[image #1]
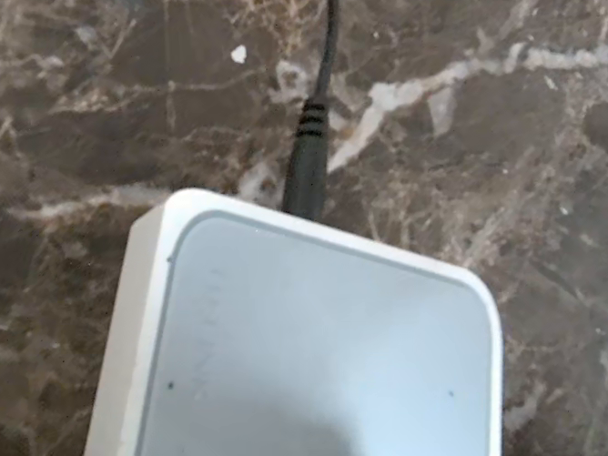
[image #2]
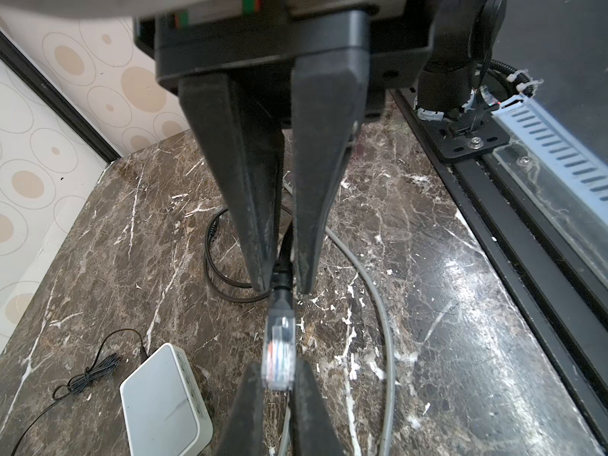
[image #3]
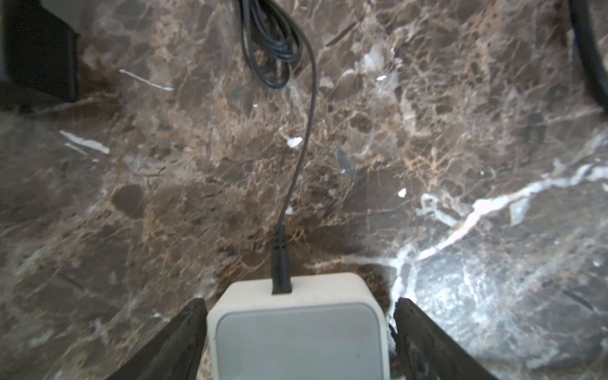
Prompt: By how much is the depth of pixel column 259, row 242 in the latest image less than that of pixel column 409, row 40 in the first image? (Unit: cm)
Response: 5

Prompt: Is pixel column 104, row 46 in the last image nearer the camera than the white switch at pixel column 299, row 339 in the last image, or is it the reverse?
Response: white switch at pixel column 299, row 339 in the last image

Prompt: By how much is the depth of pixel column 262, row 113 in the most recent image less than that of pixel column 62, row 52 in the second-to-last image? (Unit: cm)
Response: 42

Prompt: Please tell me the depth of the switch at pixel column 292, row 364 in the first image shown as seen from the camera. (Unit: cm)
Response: 10

